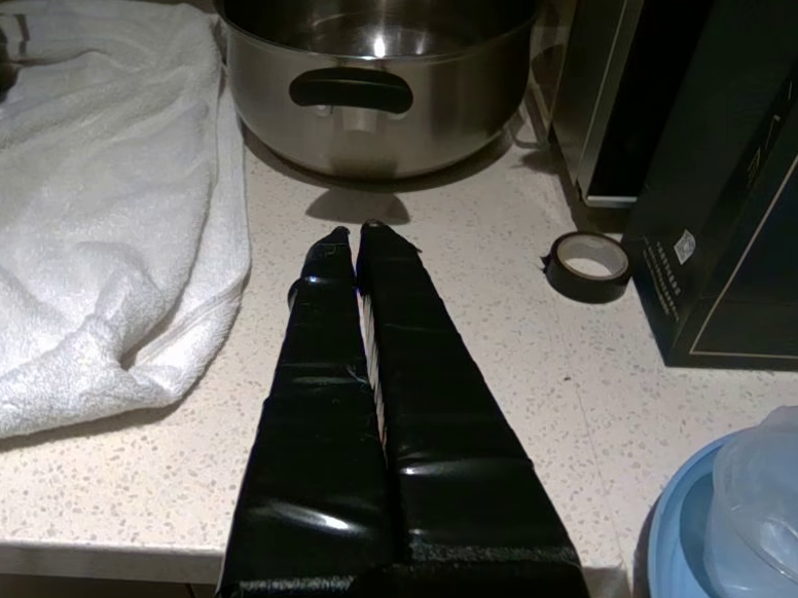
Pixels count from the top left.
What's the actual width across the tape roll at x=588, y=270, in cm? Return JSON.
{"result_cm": 5.5}

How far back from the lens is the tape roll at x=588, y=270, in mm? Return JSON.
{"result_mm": 441}

